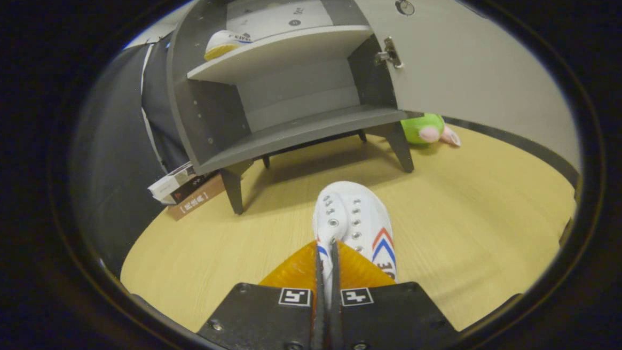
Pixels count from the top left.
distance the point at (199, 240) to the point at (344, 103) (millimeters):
540
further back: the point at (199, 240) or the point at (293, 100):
point at (293, 100)
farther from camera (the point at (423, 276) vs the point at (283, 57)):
point at (283, 57)
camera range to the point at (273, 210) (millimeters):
305
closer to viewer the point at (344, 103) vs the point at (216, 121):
point at (216, 121)
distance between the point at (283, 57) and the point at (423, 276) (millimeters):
498
